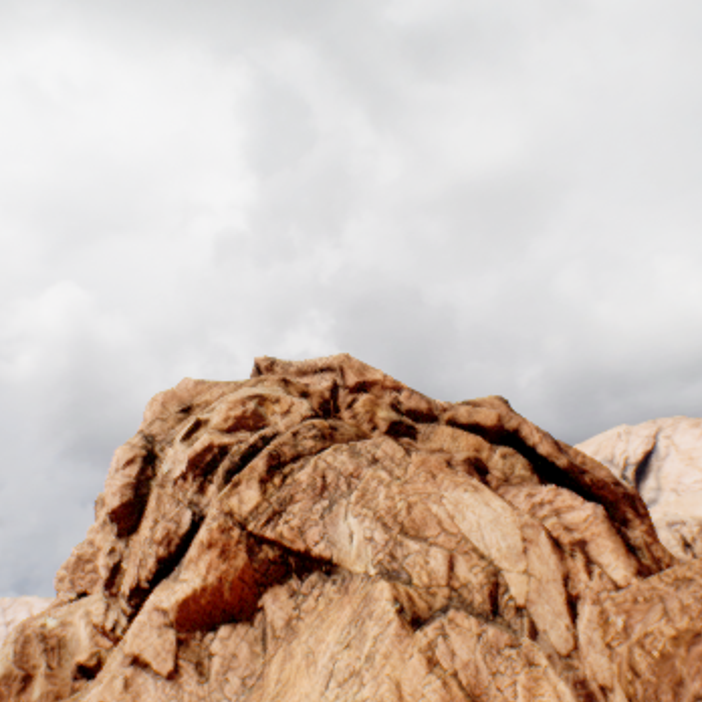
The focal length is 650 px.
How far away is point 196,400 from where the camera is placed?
115ft

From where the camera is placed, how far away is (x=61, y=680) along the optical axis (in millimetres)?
36268

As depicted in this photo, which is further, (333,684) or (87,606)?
(87,606)

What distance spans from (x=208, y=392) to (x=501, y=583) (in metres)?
17.5

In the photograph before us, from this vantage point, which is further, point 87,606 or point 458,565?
point 87,606

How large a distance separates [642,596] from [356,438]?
13851 millimetres

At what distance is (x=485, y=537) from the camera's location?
28.0m

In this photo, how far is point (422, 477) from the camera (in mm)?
29905

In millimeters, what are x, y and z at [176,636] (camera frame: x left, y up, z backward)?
(6557, -10545, -25049)

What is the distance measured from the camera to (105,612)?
29.5 metres

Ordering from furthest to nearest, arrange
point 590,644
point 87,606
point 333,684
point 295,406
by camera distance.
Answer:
point 87,606
point 295,406
point 590,644
point 333,684

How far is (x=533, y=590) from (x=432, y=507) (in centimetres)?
483

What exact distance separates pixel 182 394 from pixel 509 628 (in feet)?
64.5

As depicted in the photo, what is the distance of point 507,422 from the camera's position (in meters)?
38.2

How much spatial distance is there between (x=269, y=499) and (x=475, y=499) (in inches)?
354

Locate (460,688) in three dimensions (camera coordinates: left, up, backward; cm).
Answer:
(-344, -1082, -2240)

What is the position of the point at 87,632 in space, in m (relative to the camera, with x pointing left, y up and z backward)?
(14.03, -14.84, -35.47)

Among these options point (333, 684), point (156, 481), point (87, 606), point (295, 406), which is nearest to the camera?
point (333, 684)

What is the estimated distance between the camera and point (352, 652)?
2313 cm

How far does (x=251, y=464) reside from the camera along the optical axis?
94.4ft

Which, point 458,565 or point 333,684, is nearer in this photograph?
point 333,684

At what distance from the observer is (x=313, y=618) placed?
25172 millimetres

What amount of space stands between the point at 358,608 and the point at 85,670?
1475 centimetres
